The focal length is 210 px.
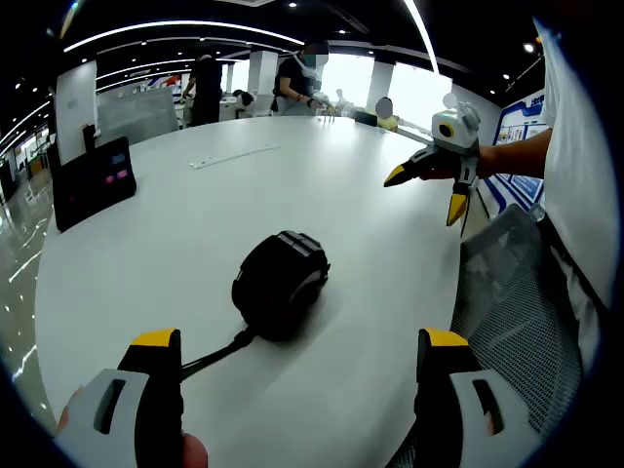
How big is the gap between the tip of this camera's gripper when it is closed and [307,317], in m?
0.090

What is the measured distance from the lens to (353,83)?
4.299m

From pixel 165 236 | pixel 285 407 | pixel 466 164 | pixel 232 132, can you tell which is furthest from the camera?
pixel 232 132

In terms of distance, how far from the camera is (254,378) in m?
0.145

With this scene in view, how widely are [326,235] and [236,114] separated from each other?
337.0 centimetres

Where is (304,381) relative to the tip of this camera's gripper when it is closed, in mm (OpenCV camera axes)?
(-6, 69, 35)

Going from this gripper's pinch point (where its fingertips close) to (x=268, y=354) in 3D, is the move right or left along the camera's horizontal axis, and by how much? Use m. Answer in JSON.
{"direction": "left", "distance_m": 0.039}

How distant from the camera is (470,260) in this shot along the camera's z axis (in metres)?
0.311

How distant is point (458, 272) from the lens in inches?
11.02

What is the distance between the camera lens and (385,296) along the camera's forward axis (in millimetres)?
237

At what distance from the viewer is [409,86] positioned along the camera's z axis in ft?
11.999

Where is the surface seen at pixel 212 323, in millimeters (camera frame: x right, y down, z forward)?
(-96, 87, 181)

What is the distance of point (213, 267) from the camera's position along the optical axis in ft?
0.789

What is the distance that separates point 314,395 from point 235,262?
182 mm

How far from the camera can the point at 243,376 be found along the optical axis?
144 millimetres

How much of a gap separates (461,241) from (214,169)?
599 mm

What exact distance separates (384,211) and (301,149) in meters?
0.395

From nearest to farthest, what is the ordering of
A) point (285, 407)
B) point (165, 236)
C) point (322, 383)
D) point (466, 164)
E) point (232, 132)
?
point (285, 407), point (322, 383), point (466, 164), point (165, 236), point (232, 132)

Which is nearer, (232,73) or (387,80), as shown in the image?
(387,80)

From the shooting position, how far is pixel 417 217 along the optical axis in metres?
0.403

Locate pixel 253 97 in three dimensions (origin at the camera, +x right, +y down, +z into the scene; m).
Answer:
(-0.860, -2.264, 2.722)

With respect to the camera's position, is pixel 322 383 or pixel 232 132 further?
pixel 232 132

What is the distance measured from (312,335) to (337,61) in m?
6.324

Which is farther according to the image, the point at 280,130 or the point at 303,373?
the point at 280,130

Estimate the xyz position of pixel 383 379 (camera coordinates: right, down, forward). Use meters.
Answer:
(0.075, 0.139, 0.157)

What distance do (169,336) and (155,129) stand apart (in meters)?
1.222

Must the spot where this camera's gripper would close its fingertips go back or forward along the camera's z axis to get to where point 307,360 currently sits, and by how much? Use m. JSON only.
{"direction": "forward", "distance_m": 0.052}
